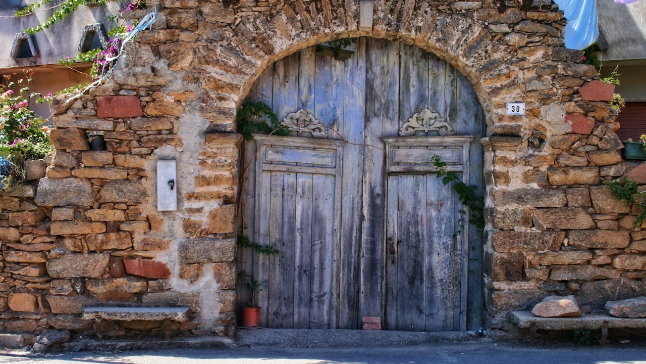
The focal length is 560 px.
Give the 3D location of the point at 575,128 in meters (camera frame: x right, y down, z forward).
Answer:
(2.09, -0.44, 4.59)

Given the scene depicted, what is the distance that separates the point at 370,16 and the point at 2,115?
128 inches

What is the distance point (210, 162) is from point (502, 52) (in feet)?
8.41

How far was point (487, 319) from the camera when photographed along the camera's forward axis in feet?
15.4

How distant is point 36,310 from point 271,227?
200 cm

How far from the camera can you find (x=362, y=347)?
14.6 ft

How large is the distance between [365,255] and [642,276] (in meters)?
2.29

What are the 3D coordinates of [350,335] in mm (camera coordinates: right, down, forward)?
(229, 1279, 4625)

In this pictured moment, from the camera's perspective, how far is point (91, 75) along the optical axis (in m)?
4.80

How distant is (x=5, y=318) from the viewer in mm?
4465

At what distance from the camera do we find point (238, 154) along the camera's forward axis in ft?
15.8

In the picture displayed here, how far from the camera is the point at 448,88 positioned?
493 centimetres

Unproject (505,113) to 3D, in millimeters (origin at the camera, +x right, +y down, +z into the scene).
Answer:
(1520, -568, 4617)

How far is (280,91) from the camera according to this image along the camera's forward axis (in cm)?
490

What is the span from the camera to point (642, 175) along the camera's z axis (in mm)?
4559

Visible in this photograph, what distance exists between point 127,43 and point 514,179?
3355 mm

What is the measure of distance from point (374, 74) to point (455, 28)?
80 cm

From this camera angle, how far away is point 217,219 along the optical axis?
4.52m
